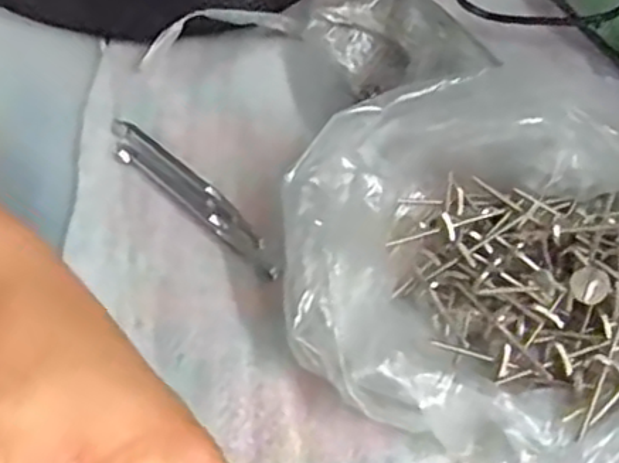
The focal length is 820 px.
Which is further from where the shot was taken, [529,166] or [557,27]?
[557,27]

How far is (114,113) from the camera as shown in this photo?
44.6 centimetres

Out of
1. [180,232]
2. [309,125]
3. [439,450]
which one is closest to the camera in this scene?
[439,450]

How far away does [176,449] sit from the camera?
20.4cm

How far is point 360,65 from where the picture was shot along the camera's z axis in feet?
1.546

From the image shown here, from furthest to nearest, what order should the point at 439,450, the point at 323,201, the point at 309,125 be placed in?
the point at 309,125 > the point at 323,201 > the point at 439,450

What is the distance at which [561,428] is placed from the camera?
11.18 inches

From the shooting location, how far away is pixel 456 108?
37.0cm

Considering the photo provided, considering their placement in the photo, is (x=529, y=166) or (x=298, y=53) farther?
(x=298, y=53)

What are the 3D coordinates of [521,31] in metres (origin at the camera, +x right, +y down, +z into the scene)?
(0.127, -0.120, 0.477)

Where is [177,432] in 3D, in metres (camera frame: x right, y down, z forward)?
(-0.032, 0.050, 0.208)

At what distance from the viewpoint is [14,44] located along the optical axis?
514mm

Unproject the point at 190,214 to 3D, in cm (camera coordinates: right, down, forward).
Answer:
(-5.6, -0.8, 39.3)

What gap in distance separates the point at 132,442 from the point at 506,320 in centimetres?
17.3

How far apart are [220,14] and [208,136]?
0.088 meters

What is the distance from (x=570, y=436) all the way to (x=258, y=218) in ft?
0.551

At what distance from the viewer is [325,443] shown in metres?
0.306

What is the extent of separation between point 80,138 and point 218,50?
100 millimetres

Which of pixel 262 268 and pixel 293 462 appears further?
pixel 262 268

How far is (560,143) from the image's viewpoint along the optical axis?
0.350m

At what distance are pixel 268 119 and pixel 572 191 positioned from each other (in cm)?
16.7

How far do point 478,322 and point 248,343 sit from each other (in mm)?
95

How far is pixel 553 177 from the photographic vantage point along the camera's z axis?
0.355 metres
